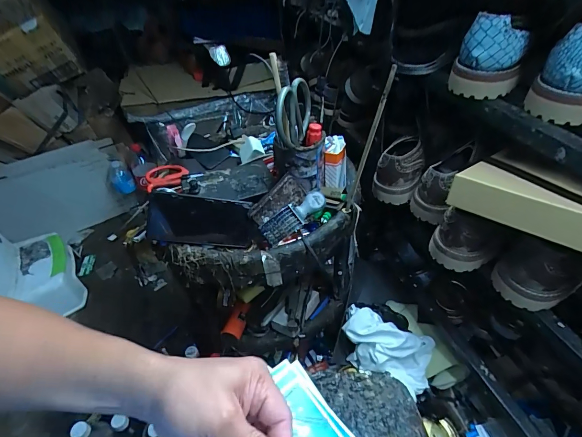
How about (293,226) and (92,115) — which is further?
(92,115)

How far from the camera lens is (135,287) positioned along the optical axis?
1206mm

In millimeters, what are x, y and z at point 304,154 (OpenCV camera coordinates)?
(21, -103, 544)

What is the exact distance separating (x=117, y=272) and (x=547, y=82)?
1.292m

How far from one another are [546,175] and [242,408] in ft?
1.560

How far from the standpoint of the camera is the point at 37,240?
114.0cm

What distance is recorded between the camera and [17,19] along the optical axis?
3.366 feet

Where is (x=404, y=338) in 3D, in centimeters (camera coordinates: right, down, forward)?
(24.4, 25.8, 72.5)

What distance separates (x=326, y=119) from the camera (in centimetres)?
93.2

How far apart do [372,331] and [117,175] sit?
1127 mm

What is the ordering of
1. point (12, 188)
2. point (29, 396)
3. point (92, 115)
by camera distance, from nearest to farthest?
point (29, 396)
point (12, 188)
point (92, 115)

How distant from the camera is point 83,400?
28.3cm

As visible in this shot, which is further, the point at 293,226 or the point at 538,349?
the point at 538,349

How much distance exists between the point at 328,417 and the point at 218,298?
0.394 metres

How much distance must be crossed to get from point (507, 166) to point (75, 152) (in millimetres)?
1410

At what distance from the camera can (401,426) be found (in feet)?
1.345

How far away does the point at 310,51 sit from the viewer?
1.034 meters

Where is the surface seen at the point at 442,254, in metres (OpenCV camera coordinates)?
(0.239, 0.056, 0.531)

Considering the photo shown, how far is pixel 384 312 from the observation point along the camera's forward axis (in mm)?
801

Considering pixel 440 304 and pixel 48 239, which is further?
pixel 48 239

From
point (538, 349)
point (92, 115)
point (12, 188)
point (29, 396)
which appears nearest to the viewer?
point (29, 396)

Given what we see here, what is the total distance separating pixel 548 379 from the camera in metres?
0.686

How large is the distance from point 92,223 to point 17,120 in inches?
16.97
